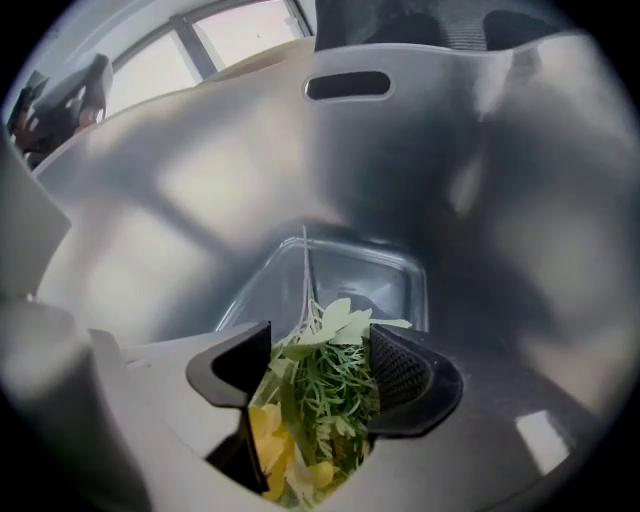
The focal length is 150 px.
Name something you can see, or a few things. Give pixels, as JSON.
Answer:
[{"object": "flowers", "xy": [324, 394]}, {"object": "grey basket", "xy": [189, 189]}]

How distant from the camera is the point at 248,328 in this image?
0.07m

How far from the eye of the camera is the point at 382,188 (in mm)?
174

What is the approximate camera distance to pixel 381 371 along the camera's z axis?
68mm
